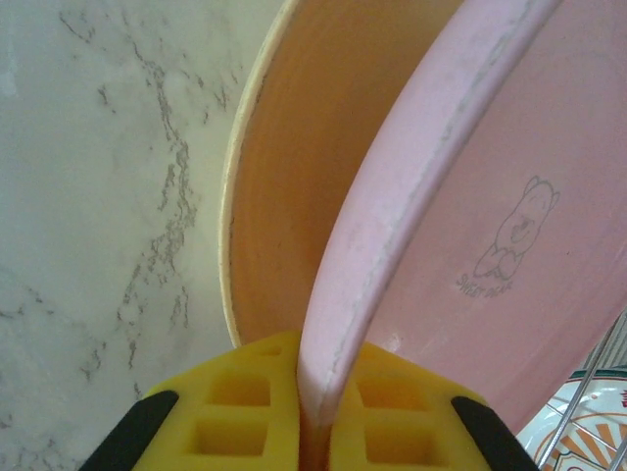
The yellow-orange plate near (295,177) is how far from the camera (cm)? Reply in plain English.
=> Its depth is about 10.9 cm.
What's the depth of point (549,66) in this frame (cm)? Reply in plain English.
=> Point (549,66) sits about 9.3 cm away.
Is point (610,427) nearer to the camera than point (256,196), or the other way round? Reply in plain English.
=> The closer one is point (256,196).
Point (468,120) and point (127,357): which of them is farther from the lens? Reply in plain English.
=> I'd go with point (127,357).
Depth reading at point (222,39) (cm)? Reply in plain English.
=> Somewhere near 9.7 cm.
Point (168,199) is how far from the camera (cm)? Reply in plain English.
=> Its depth is about 10.4 cm.
